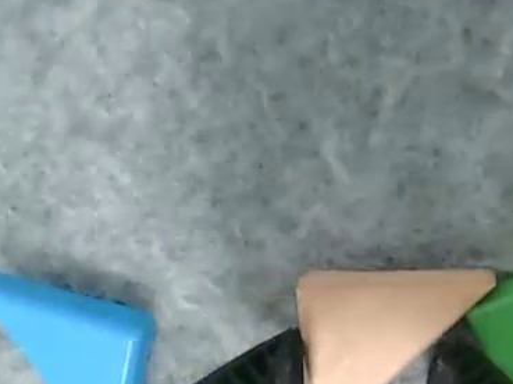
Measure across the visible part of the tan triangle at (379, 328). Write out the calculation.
Actual size: about 2.2 cm
Edges: (327, 270), (409, 361)
Size in pixels = sqrt((409 - 327)^2 + (361 - 270)^2) = 122 px
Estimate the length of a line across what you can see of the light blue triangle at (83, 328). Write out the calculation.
Actual size: about 2.1 cm
Edges: (35, 368), (116, 302)
Size in pixels = sqrt((116 - 35)^2 + (368 - 302)^2) = 104 px
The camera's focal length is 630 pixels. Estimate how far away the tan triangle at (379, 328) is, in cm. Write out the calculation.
Depth = focal length * actual size / size in pixels = 630 * 2.2 / 122 = 11.4 cm
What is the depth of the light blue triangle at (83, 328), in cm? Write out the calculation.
Depth = focal length * actual size / size in pixels = 630 * 2.1 / 104 = 12.7 cm
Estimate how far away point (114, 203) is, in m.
0.123
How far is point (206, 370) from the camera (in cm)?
13.2
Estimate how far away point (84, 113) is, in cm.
11.8
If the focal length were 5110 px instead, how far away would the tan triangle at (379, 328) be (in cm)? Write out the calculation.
Depth = focal length * actual size / size in pixels = 5110 * 2.2 / 122 = 92.1 cm
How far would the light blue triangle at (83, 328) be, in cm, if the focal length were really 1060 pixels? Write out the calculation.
Depth = focal length * actual size / size in pixels = 1060 * 2.1 / 104 = 21.4 cm
